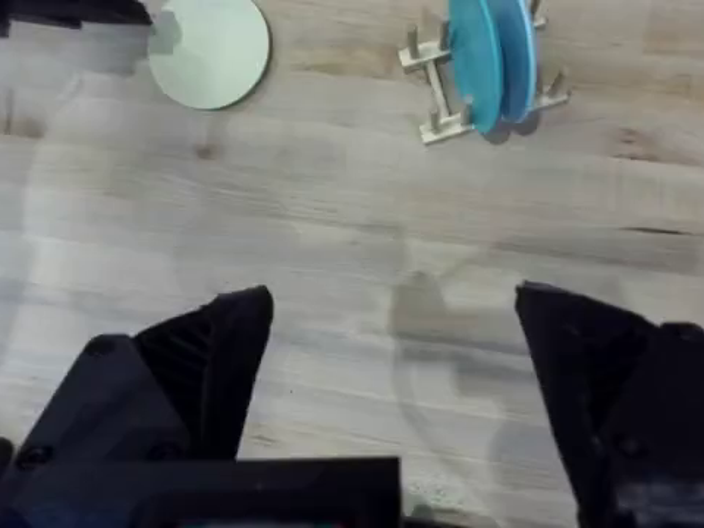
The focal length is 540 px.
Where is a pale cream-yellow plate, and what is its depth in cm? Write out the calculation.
Position in the image: (210, 52)
Endpoints: (148, 55), (270, 55)
Span in pixels = 270 - 148 = 122 px
Actual span ~ 11.6 cm
Distance from the camera = focal length * actual span / span in pixels = 540 * 11.6 / 122 = 51.3 cm
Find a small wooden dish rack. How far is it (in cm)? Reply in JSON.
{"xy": [436, 91], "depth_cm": 46.6}
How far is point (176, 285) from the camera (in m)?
0.50
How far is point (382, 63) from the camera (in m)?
0.48
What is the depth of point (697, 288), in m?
0.45
